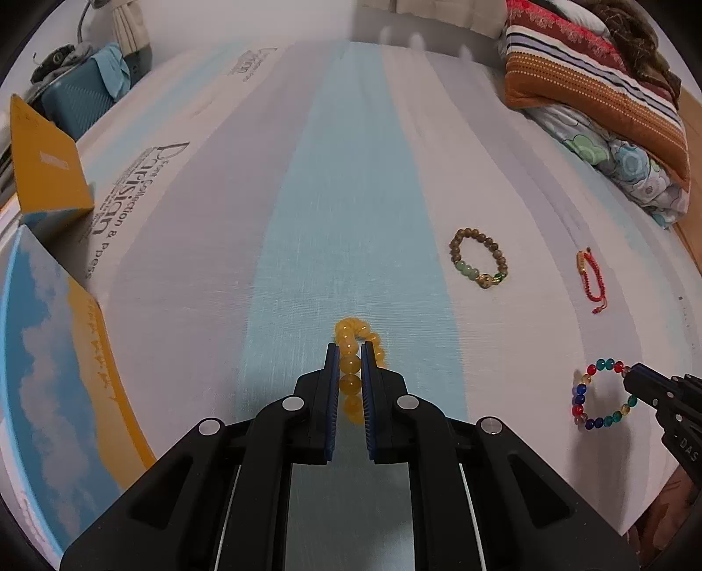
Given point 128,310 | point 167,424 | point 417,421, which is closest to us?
point 417,421

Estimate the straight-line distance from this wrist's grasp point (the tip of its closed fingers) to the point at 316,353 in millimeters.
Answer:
48

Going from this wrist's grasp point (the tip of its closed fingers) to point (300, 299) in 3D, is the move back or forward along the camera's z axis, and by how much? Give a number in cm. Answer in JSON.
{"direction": "forward", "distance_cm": 6.3}

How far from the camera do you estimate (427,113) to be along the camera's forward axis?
1.336ft

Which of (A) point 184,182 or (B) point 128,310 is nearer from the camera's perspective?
(B) point 128,310

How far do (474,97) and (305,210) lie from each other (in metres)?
0.614

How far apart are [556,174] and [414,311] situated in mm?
451

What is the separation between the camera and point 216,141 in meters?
0.317

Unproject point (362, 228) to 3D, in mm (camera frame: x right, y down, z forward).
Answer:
(12, -54, 235)

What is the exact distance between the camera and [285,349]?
6.82 inches

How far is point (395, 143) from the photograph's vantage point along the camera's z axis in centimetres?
32.8

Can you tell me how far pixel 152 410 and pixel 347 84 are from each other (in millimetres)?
627

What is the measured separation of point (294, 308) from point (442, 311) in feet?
0.360

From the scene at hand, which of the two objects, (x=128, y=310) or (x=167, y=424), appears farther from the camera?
(x=128, y=310)

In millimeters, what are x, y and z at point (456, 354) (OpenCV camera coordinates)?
(78, 47, 179)

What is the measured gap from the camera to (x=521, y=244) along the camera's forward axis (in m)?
0.244

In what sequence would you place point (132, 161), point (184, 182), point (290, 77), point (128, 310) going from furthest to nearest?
point (290, 77), point (132, 161), point (184, 182), point (128, 310)

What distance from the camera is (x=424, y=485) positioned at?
4.5 centimetres

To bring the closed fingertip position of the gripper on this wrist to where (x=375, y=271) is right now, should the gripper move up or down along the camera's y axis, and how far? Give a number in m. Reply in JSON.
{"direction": "up", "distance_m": 0.048}

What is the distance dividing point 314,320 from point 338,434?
79 millimetres

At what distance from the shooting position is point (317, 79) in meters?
0.468

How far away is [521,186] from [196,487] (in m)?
0.436

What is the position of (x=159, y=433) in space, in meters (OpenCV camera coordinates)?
(-0.131, 0.100, 0.132)

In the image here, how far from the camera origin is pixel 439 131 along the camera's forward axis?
1.211 feet

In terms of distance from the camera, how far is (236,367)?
16.3cm

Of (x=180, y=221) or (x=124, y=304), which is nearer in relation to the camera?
(x=124, y=304)

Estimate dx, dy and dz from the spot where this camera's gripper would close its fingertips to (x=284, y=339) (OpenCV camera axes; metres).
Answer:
(-0.043, -0.001, 0.047)
